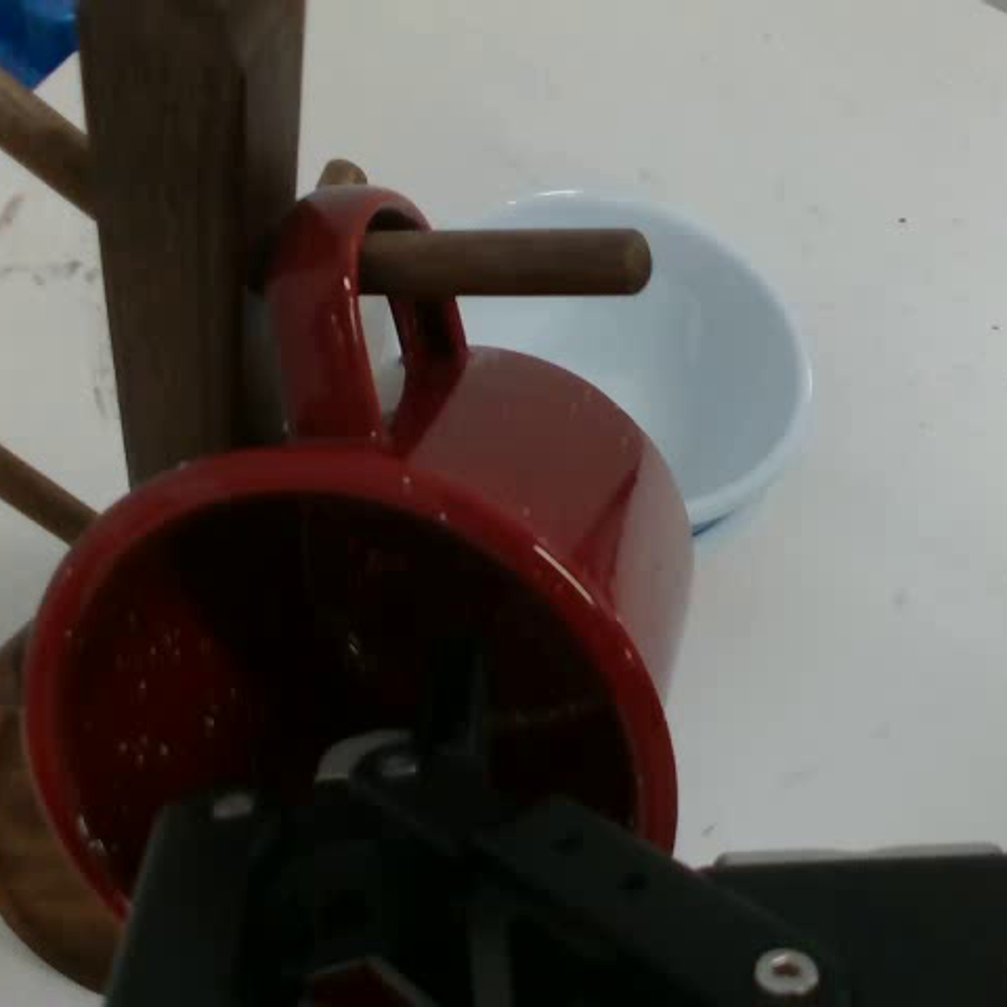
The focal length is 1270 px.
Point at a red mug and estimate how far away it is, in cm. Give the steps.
Position in the image: (252, 613)
Opposite edges: (55, 573), (678, 496)
Apparent size = √((678 - 55)² + (573 - 496)²) = 628 px
Physical size ≈ 10.6 cm
Distance = focal length · physical size / apparent size = 1270 · 10.6 / 628 = 21.4 cm
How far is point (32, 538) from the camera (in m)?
0.445
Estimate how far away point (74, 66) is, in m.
0.559
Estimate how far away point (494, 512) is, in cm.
16.6
